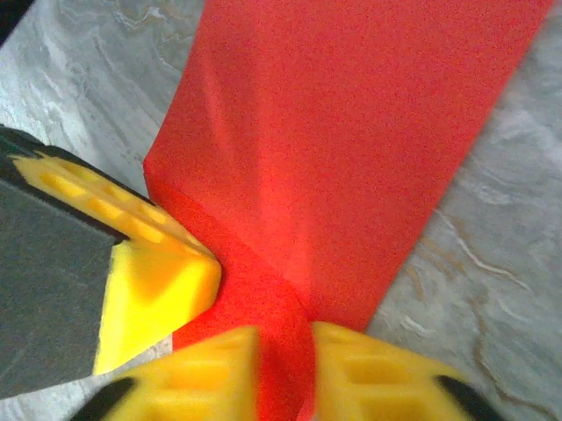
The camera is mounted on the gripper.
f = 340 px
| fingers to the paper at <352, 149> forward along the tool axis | 0.8 in |
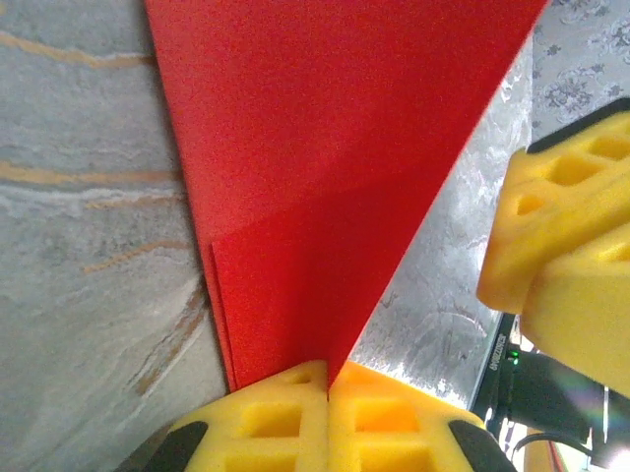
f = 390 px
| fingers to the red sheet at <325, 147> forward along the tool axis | 0.7 in |
